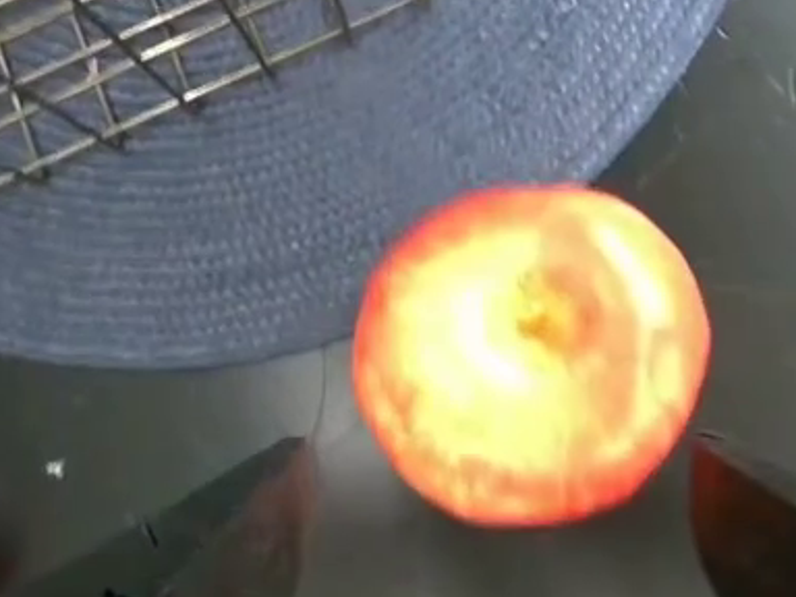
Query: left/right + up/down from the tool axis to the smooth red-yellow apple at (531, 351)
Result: 0.4cm to the right, 1.5cm up.
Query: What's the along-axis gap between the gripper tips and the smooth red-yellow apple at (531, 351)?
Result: ~1.8cm.
